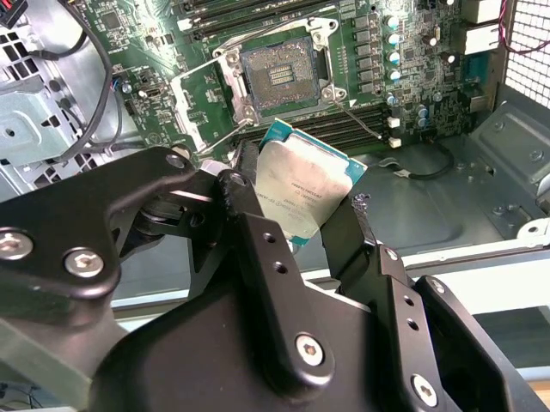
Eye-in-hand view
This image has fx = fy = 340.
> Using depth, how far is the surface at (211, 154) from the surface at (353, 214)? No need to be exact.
about 9 inches
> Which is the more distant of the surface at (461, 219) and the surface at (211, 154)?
the surface at (211, 154)
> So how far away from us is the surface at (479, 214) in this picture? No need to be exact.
about 9 inches
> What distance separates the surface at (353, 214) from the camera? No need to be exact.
about 5 inches
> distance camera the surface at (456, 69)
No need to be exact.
about 11 inches
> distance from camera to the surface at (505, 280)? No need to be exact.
about 8 inches
